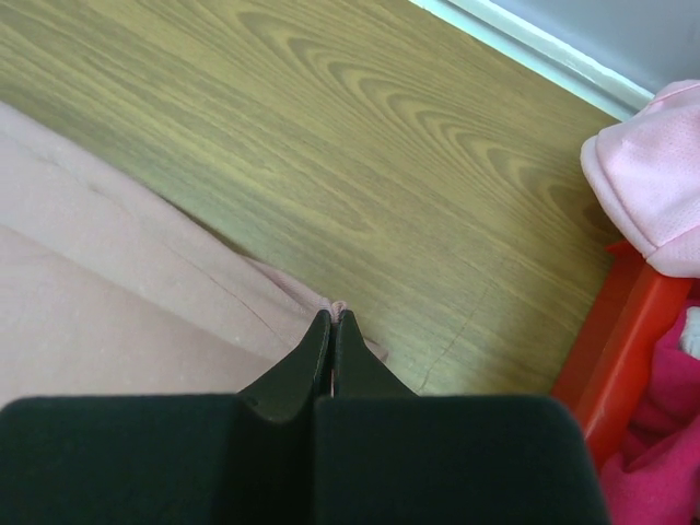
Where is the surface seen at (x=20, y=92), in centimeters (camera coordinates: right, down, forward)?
(-19.9, -10.3, 25.4)

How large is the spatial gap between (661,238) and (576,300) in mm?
88

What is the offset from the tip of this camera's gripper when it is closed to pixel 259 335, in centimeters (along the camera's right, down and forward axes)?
(-4.2, 1.7, 7.2)

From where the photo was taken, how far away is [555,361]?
0.769 ft

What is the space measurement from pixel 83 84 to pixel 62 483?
29.3 cm

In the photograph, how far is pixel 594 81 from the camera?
260mm

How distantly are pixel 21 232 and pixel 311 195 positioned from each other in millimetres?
156

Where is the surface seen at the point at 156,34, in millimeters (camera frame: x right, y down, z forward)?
(-120, -141, 260)

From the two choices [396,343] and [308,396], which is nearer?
[308,396]

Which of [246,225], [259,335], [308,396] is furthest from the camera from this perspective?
[246,225]

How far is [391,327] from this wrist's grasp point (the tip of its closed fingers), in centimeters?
9.2

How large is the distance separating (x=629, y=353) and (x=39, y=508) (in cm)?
18.0

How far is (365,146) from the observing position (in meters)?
0.25

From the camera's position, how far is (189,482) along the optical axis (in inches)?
1.19

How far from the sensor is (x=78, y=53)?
258mm

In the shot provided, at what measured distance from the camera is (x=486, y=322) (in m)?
0.24

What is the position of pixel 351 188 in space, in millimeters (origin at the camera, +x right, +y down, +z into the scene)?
(-1, -44, 247)

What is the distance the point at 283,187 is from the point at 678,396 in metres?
0.20

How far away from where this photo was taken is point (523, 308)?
23.8 centimetres

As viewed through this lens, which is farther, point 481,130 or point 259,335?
point 481,130

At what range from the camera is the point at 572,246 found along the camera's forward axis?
24.4 cm

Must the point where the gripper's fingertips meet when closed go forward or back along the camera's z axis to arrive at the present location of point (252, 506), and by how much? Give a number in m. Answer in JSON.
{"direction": "back", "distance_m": 0.104}

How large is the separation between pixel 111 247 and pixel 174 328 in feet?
0.18

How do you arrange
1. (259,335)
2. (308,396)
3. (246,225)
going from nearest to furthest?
1. (308,396)
2. (259,335)
3. (246,225)

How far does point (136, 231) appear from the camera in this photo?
0.748ft

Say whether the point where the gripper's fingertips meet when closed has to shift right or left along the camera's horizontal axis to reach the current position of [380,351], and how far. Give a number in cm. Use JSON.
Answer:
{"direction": "right", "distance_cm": 2.1}

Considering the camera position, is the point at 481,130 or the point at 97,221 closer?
the point at 97,221
